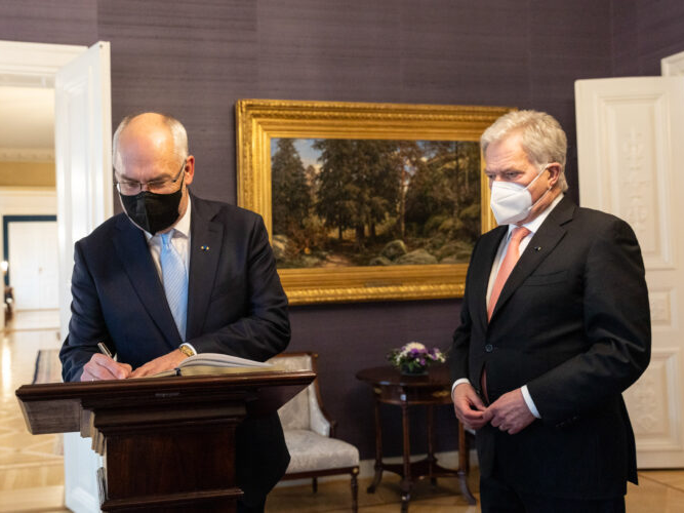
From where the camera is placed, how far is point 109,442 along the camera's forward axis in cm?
142

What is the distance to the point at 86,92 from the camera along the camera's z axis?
424 cm

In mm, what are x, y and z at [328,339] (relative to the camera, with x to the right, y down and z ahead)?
(-92, 571, 5035)

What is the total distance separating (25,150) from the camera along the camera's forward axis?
15.2 metres

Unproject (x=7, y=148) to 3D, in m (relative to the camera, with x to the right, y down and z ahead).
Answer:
(-6.92, -2.24, 15.08)

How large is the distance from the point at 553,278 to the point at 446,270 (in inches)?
124

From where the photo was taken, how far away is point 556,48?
5536mm

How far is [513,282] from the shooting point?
2143 mm

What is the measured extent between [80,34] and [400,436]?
135 inches

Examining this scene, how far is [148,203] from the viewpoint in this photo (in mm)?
1926

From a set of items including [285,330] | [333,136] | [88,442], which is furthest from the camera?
[333,136]

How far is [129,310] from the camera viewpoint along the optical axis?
1953 millimetres

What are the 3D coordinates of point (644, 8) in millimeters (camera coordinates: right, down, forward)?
(2242, -1835, 5400)

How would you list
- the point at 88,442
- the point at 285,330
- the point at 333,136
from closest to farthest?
1. the point at 285,330
2. the point at 88,442
3. the point at 333,136

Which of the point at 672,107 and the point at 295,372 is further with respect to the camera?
the point at 672,107

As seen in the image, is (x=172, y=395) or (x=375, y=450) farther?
(x=375, y=450)

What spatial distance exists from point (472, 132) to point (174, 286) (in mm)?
3687

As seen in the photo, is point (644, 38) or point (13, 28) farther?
point (644, 38)

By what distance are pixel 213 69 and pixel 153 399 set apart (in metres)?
3.77

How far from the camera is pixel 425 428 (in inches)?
206

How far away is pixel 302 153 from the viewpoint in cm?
495

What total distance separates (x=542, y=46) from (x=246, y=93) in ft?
7.54

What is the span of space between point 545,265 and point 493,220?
3.22 m
